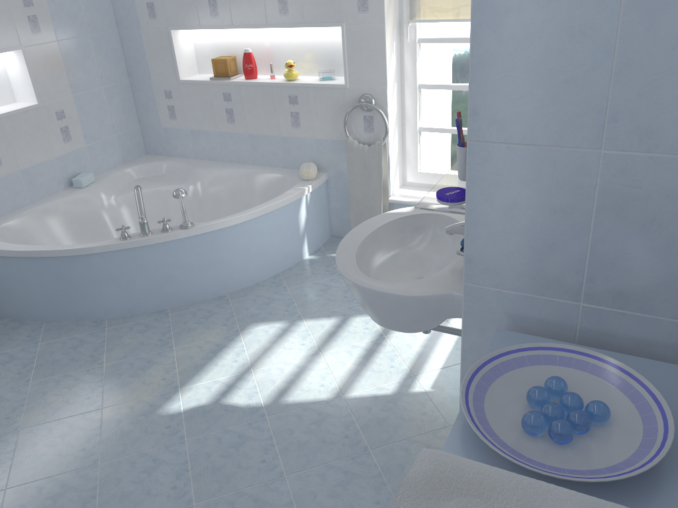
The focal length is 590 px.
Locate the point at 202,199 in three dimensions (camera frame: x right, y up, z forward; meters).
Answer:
(-0.92, 0.37, 3.98)

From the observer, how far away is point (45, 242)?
11.8ft

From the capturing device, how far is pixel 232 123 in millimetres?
3931

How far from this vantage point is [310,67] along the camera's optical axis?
3.70m

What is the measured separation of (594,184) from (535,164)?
0.12 meters

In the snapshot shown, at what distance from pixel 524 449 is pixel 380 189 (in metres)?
2.67

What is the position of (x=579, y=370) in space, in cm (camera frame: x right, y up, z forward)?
(46, -22, 112)

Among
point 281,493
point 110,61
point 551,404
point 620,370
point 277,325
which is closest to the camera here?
point 551,404

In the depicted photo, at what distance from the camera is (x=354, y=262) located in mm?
1816

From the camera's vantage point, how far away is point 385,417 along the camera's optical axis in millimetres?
2388

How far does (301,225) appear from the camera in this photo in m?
3.59

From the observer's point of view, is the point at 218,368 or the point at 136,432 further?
the point at 218,368

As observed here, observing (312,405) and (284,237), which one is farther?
(284,237)

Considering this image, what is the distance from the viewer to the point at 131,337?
9.97 ft

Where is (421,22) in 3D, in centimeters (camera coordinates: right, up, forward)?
(46, 128, 324)

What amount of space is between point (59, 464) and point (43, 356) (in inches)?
32.3

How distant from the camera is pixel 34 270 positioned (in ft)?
10.1

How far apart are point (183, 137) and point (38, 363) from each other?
6.29 ft

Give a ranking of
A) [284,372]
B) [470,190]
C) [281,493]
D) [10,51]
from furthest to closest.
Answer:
[10,51]
[284,372]
[281,493]
[470,190]

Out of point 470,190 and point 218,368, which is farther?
point 218,368

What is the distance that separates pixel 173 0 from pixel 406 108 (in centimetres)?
164

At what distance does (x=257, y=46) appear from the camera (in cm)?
381

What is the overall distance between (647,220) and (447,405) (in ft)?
4.91
